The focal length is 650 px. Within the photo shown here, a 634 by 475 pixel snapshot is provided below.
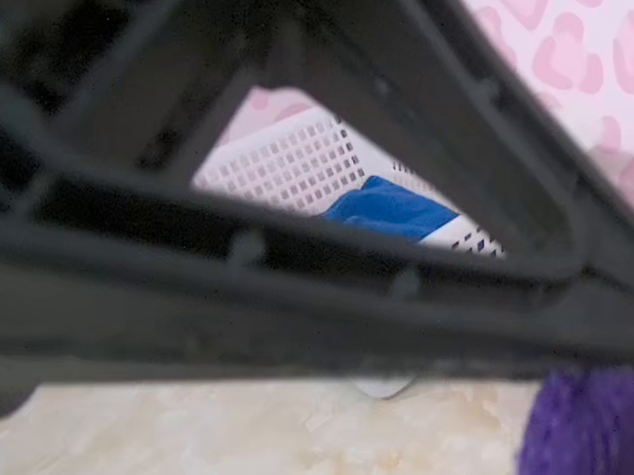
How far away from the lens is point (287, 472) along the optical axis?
416mm

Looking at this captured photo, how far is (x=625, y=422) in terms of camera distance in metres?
0.070

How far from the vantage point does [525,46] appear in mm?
586

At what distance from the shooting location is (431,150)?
0.281 feet
